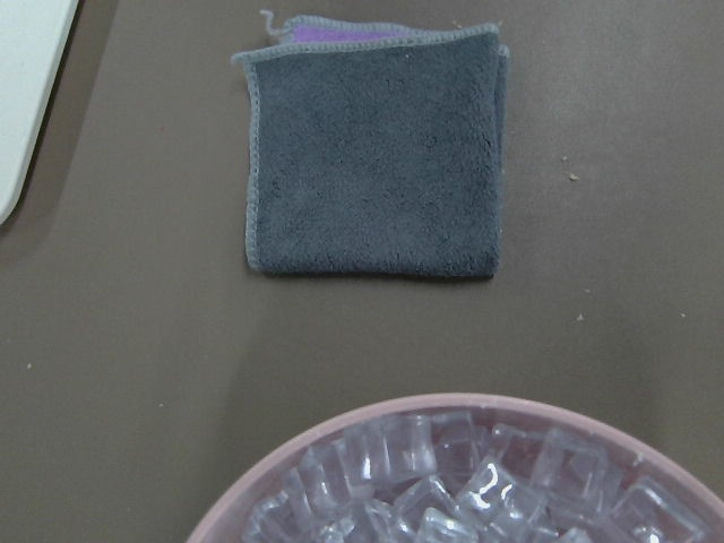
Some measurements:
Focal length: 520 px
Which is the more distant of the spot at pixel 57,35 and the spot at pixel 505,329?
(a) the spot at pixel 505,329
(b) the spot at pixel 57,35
b

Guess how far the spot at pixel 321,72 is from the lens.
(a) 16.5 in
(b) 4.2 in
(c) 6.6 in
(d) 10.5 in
d

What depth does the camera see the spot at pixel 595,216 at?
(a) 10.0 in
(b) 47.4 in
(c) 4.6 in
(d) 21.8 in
a

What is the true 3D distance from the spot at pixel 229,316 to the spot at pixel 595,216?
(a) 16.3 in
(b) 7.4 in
b

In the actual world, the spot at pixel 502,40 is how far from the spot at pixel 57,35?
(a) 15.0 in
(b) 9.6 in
b

